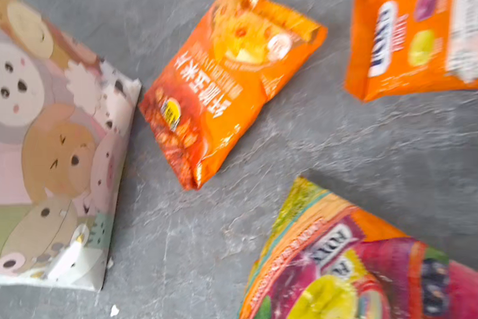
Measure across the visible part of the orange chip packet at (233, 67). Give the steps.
Real size ≈ 14.2 cm
Edge pixels: (167, 159), (280, 4)
Size in pixels = √((280 - 167)² + (159 - 4)²) = 192 px
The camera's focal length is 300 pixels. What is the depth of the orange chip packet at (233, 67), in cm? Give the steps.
Depth = focal length × real size / size in pixels = 300 × 14.2 / 192 = 22.2 cm
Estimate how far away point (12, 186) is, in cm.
19.6
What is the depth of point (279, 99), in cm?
23.8
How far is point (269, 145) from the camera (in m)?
0.232
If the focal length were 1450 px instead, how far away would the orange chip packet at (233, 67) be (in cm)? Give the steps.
Depth = focal length × real size / size in pixels = 1450 × 14.2 / 192 = 107.2 cm
